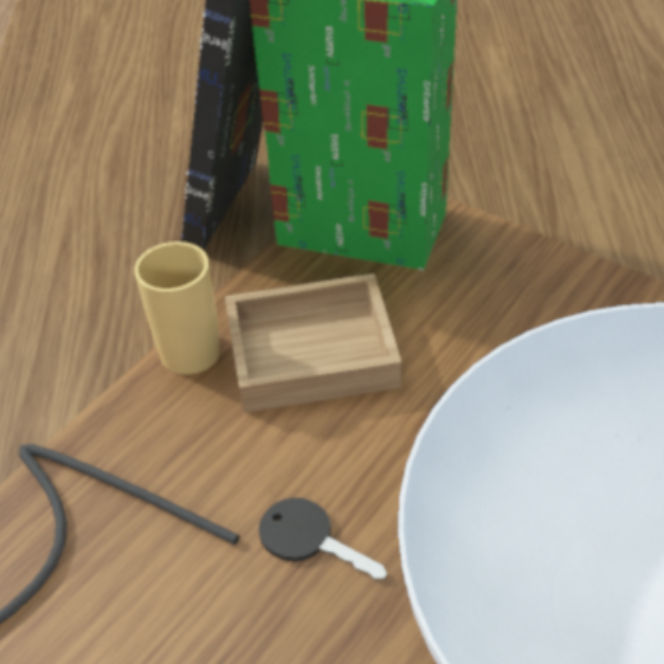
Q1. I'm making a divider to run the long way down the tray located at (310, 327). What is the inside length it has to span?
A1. Approximately 62 mm.

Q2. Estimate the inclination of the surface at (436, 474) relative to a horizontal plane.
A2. Approximately 58°.

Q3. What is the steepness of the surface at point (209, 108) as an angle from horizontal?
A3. Approximately 90°.

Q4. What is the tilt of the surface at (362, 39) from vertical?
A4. Approximately 0°.

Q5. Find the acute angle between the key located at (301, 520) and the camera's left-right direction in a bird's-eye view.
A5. Approximately 24°.

